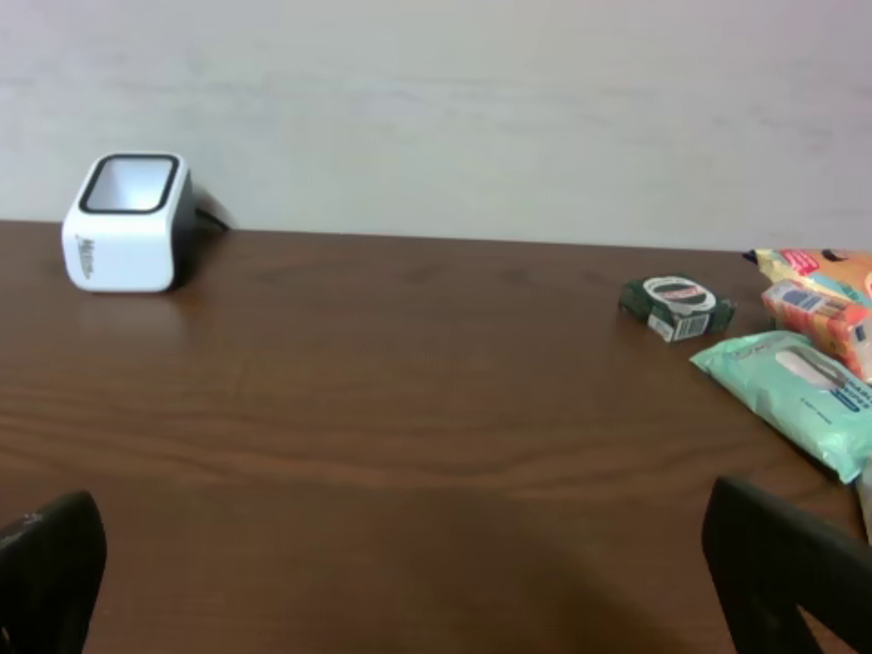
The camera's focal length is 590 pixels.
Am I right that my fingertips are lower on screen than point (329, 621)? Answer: No.
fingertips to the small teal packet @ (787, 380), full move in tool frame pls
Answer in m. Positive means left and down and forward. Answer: -0.250, 0.116, 0.255
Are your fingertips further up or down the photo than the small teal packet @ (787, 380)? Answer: Down.
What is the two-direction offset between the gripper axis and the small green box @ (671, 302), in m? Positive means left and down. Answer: -0.216, 0.104
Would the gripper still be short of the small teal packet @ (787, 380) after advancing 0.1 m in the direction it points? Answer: Yes.
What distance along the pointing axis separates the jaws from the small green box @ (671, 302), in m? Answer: 0.356
